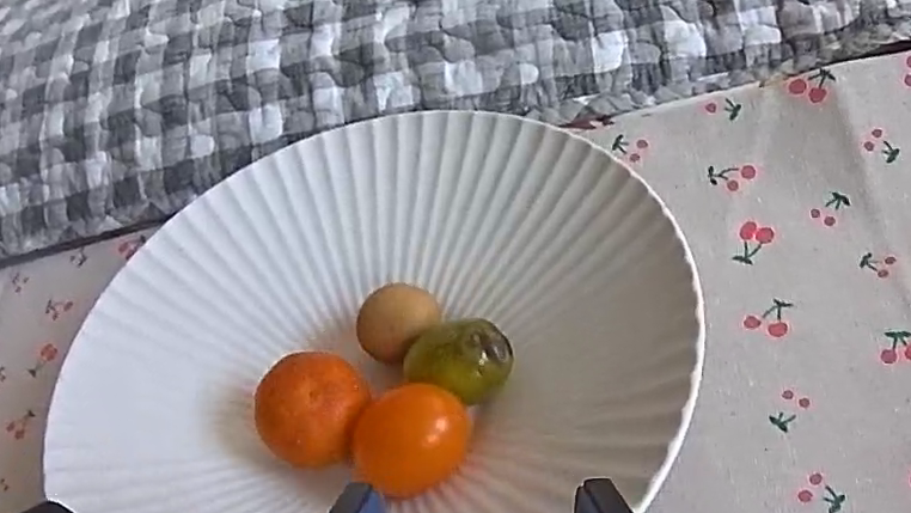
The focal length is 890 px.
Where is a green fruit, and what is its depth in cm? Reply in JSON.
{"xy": [462, 355], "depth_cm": 27.0}
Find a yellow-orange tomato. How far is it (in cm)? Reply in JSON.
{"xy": [408, 441], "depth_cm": 25.7}
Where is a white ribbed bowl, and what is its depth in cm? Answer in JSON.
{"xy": [501, 214], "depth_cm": 31.3}
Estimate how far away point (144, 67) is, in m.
0.414
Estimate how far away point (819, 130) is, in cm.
31.2
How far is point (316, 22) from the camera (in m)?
0.397
